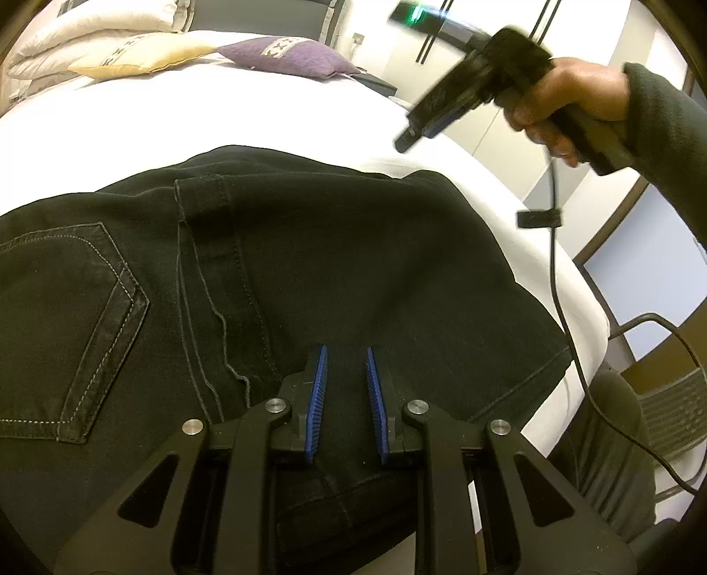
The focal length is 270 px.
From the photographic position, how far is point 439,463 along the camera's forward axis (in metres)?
0.056

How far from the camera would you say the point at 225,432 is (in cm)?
7.0

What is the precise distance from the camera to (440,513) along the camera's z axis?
0.134 ft

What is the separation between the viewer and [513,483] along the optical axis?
0.045m

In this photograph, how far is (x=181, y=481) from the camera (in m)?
0.045

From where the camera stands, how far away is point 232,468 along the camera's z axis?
2.08 inches
